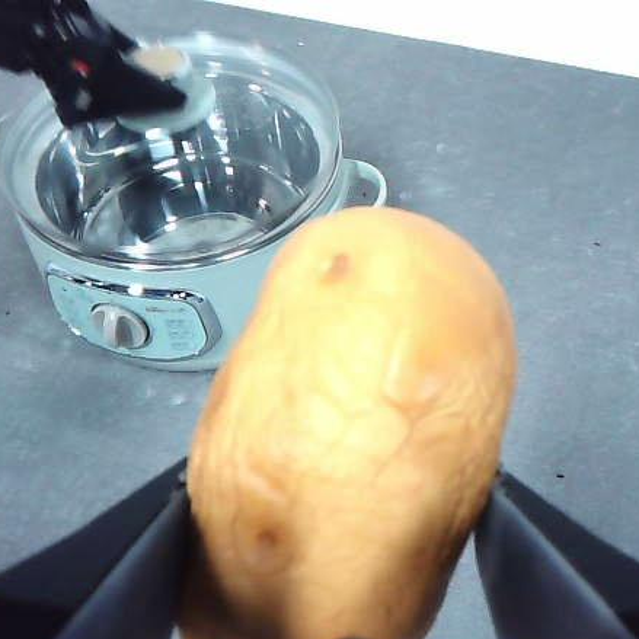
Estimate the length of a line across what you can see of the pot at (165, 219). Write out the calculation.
True span ≈ 24.8 cm
Edge pixels: (47, 280), (335, 100)
Apparent span = √((335 - 47)² + (280 - 100)²) = 340 px
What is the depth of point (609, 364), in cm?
53.1
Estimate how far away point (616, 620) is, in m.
0.08
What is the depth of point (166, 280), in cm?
42.0
